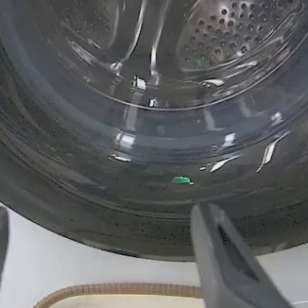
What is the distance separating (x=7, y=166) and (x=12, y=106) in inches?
2.23

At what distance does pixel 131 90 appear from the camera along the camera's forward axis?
446 millimetres

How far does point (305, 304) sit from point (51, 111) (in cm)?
36.2

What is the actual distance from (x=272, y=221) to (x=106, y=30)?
0.227 meters

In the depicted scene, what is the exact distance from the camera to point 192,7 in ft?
1.355

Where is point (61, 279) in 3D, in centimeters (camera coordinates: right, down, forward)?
(-11.3, 15.3, 54.2)

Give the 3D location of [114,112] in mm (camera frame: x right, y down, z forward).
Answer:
(-40, -39, 453)

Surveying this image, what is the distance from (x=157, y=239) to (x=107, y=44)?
0.189m

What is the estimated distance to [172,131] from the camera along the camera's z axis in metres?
0.453

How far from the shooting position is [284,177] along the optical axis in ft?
1.333

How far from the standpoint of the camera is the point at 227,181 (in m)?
0.422

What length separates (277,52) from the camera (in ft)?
1.389

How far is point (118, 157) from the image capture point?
17.33 inches

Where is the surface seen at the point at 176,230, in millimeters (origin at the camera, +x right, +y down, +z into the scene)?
(19, 72, 433)

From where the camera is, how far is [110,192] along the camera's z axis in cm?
42.8

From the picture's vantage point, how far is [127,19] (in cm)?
41.6
